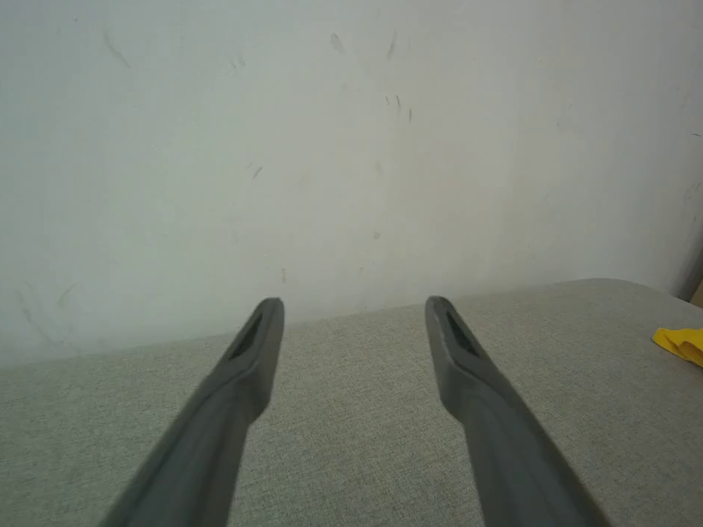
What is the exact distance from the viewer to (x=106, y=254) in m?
0.383

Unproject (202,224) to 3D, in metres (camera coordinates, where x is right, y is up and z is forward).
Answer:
(-0.163, 0.042, 0.404)

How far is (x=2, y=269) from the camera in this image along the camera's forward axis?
0.355 m

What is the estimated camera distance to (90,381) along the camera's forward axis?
26.5 cm

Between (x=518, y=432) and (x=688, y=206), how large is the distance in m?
0.993

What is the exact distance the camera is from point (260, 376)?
8.2cm

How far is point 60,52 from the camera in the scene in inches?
11.79

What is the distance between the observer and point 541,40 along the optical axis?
1.483ft

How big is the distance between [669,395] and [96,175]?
0.512 m

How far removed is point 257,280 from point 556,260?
529 mm

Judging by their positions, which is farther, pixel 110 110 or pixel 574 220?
pixel 574 220

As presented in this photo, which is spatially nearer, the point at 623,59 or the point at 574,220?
the point at 623,59

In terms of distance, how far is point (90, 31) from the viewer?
0.986ft

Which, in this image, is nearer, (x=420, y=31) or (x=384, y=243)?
(x=420, y=31)

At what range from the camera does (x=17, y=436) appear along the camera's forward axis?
0.217 m

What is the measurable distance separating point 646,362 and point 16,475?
0.426m

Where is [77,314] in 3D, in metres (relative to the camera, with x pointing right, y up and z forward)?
(-0.295, -0.055, 0.399)
